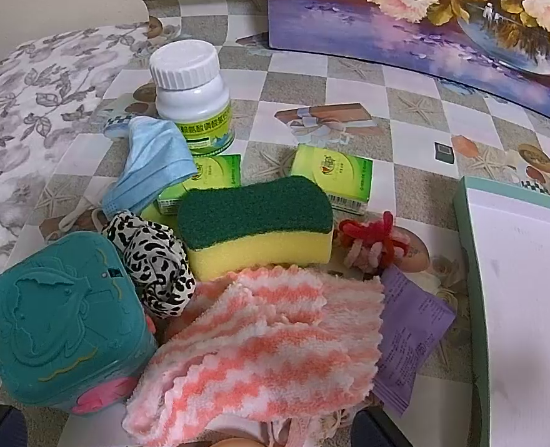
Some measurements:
- How far is pixel (375, 160) located from pixel (207, 221)?
(a) 653 mm
(b) 341 mm
(c) 93 mm
(d) 178 mm
- d
- Please report the distance between the lens and pixel (175, 345).
(a) 187 mm
(b) 536 mm
(c) 316 mm
- a
- Estimate the distance from the camera to pixel (375, 160).
(a) 341 mm
(b) 495 mm
(c) 720 mm
- a
- Which of pixel (140, 108) and pixel (389, 271) is at the greater distance from the camera?
(a) pixel (389, 271)
(b) pixel (140, 108)
- b
- What is the depth value of pixel (70, 210)?
(a) 619 mm
(b) 151 mm
(c) 306 mm
- c
- Find the distance between pixel (70, 210) and pixel (389, 271).
(a) 267 mm
(b) 36 mm
(c) 137 mm
(d) 70 mm
- a
